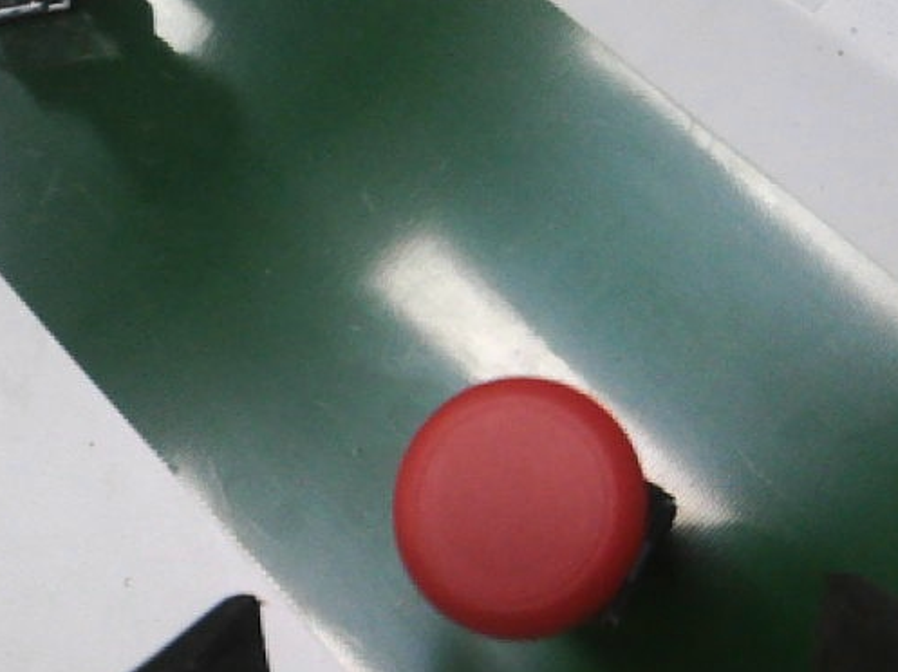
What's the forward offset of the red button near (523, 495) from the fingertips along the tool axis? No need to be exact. 2 centimetres
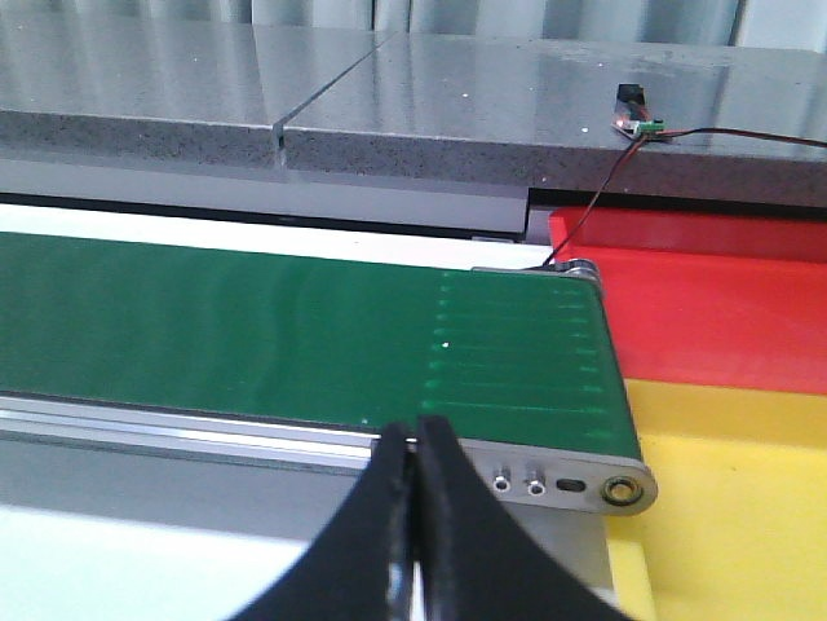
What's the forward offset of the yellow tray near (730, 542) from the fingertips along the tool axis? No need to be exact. 15 centimetres
